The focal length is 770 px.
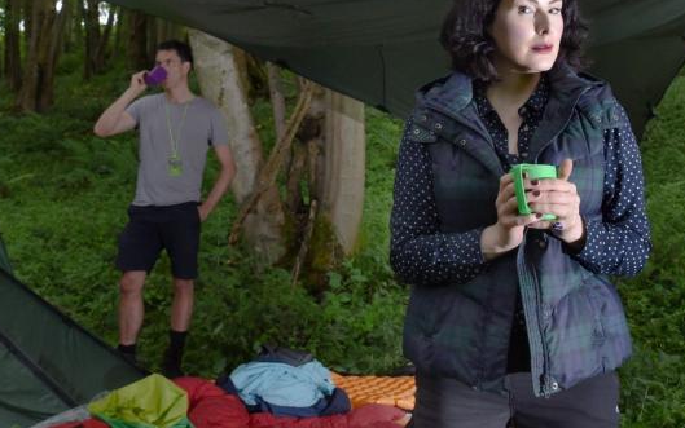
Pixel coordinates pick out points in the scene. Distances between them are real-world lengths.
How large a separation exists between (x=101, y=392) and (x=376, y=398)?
130 centimetres

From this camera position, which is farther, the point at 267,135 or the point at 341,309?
the point at 267,135

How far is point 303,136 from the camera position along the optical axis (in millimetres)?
5083

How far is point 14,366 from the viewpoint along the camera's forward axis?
3466 millimetres

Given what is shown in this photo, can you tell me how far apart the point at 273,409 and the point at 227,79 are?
2.11m

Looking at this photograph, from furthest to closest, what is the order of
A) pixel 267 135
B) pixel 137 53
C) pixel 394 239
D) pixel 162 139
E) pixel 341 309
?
pixel 137 53 → pixel 267 135 → pixel 341 309 → pixel 162 139 → pixel 394 239

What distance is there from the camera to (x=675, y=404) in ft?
11.3

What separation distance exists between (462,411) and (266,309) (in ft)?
9.99

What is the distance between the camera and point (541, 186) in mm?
1244

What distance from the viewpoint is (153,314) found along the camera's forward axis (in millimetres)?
4996

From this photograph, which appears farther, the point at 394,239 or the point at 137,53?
the point at 137,53

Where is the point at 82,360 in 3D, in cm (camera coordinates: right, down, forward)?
(-128, 72, 384)

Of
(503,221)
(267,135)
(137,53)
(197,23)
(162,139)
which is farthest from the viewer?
(137,53)

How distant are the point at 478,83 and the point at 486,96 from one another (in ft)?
0.10

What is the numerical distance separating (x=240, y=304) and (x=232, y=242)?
0.76 metres

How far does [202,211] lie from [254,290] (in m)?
0.79

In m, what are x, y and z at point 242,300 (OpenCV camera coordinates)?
(-0.57, 0.50, 4.46)

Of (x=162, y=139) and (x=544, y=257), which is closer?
(x=544, y=257)

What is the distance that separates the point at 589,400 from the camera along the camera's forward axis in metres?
1.45

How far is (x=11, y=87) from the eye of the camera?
46.0 feet

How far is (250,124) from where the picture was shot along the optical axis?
482cm

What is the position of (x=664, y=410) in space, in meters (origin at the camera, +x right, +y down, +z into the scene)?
(1.42, 0.87, 3.40)

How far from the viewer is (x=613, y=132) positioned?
147cm
